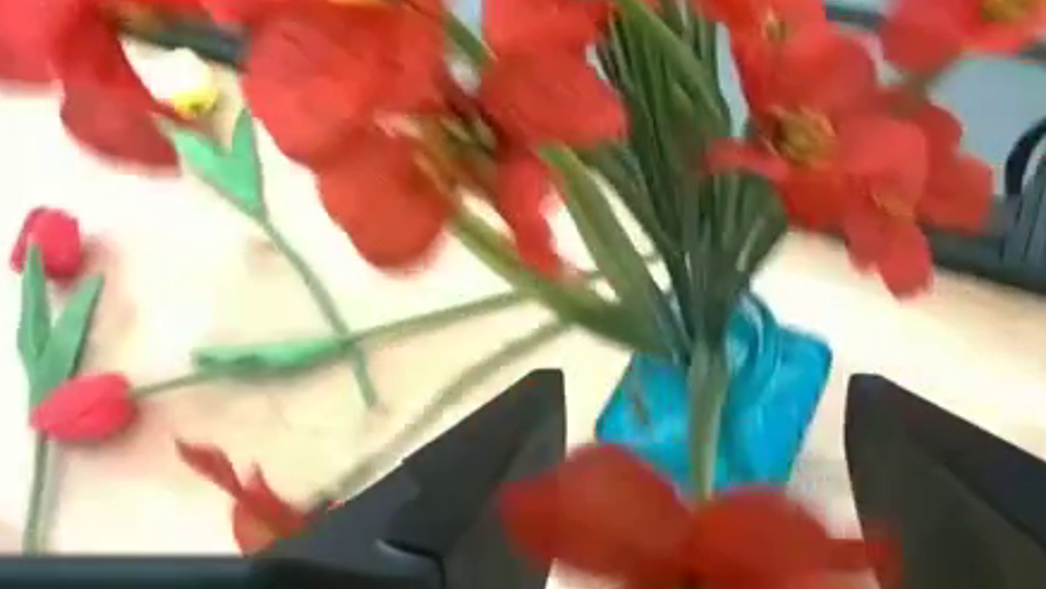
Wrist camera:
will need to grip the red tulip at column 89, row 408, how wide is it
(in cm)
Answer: 3 cm.
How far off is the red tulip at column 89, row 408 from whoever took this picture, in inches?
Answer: 15 in.
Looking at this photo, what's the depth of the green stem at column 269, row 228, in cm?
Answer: 47 cm.
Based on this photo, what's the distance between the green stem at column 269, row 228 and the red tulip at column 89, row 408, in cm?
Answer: 14 cm.
